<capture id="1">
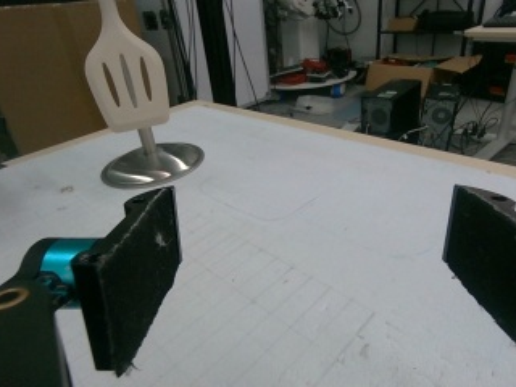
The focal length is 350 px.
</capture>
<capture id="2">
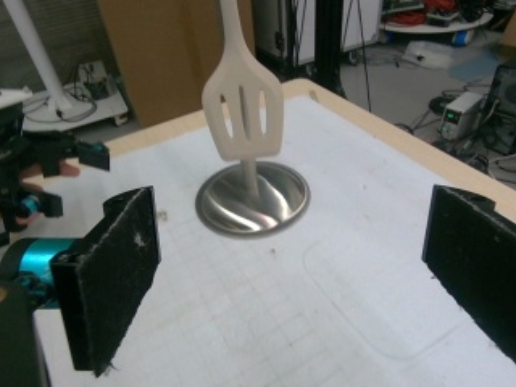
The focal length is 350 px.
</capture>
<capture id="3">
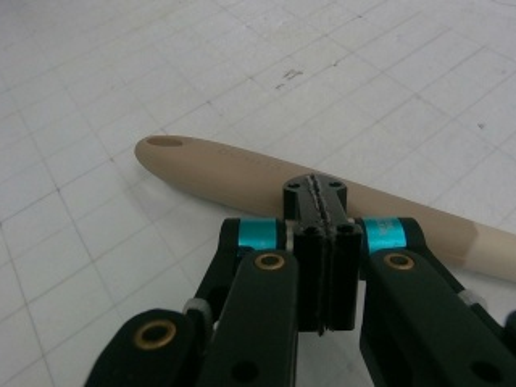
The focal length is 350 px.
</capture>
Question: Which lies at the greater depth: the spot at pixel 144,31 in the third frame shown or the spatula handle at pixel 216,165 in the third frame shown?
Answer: The spot at pixel 144,31 in the third frame shown.

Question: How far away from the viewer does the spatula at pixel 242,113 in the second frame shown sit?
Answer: 378 millimeters.

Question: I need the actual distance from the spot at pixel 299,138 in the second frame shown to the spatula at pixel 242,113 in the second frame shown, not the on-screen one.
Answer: 198 millimeters.

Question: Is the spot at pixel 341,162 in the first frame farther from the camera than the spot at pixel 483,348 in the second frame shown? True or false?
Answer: True.

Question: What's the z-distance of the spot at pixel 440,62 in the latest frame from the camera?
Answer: 157 millimeters.

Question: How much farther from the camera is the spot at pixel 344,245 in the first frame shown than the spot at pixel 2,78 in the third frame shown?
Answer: 125 millimeters.

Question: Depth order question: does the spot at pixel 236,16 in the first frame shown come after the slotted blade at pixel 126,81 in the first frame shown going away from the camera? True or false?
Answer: True.

